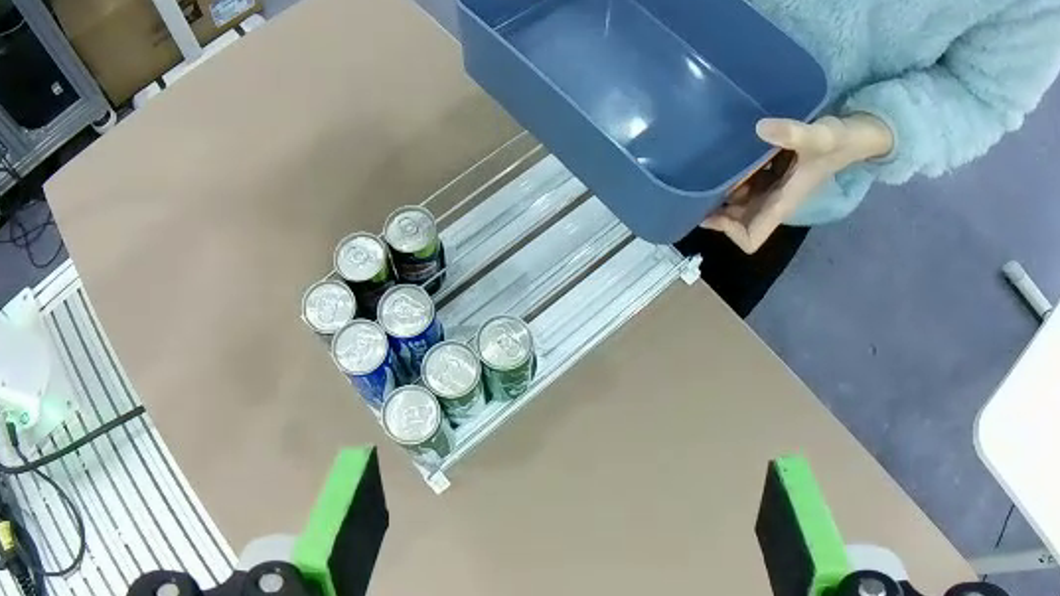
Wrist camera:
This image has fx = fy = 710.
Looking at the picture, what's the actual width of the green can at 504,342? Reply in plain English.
roughly 4.7 centimeters
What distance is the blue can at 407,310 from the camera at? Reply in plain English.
Approximately 62.6 centimeters.
